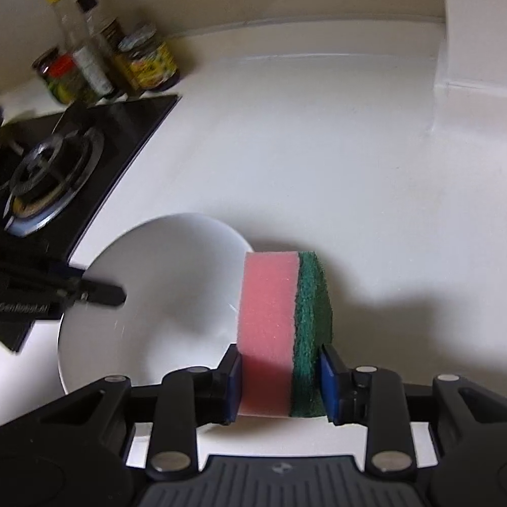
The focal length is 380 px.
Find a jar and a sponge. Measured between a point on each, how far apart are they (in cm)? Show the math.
Jar: at (150, 59), depth ~ 47.7 cm
Sponge: at (285, 315), depth ~ 13.5 cm
Difference in the image plane ~ 39.3 cm
Depth difference = 47.7 - 13.5 = 34.2 cm
Straight-line distance = sqrt(difference in the image plane**2 + depth difference**2) = sqrt(39.3**2 + 34.2**2) = 52.1 cm
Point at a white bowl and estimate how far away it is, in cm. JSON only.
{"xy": [178, 267], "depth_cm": 26.6}
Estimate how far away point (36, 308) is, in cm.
19.6
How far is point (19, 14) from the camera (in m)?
0.511
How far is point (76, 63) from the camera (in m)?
0.511
